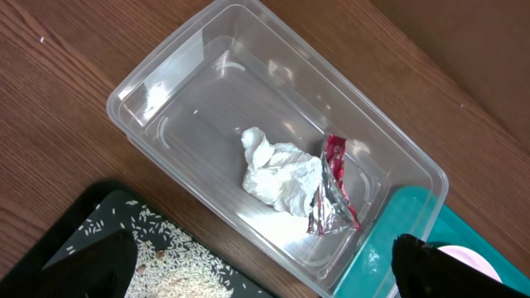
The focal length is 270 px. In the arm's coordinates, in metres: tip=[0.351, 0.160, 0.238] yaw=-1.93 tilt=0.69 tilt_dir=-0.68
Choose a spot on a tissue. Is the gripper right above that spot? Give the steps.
Tissue: at (284, 170)
Spot straight below the gripper: (213, 214)
Offset right in the picture ≈ 0.076 m
Offset up in the picture ≈ 0.053 m
Picture right, in the arm's axes = (cos(yaw), sin(yaw)) = (cos(-1.93), sin(-1.93)) = (-0.352, -0.936)
Picture up, in the arm's axes = (-sin(yaw), cos(yaw)) = (0.936, -0.352)
Move = offset right * picture right + offset up * picture up = 0.076 * (-0.352, -0.936) + 0.053 * (0.936, -0.352) = (0.023, -0.090) m
Goal = tip + move = (0.351, 0.160) + (0.023, -0.090) = (0.374, 0.070) m
Distance to move = sqrt(0.023^2 + (-0.090)^2) = 0.093 m
Lined up (within 0.02 m)? 0.093 >= 0.02, so no
